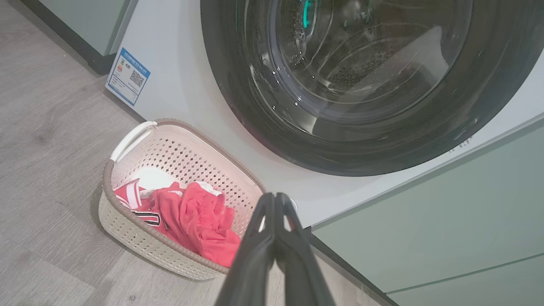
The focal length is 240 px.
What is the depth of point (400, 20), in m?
0.377
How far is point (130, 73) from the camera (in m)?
0.512
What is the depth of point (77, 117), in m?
0.507
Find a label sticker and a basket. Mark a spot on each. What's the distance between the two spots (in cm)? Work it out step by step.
Label sticker: pixel (129, 74), depth ~ 51.4 cm
Basket: pixel (164, 144), depth ~ 51.8 cm
Offset in the image plane ~ 17.3 cm
Depth offset = 51.8 - 51.4 = 0.4 cm
Straight-line distance = sqrt(offset in the image plane**2 + depth offset**2) = sqrt(17.3**2 + 0.4**2) = 17.3 cm
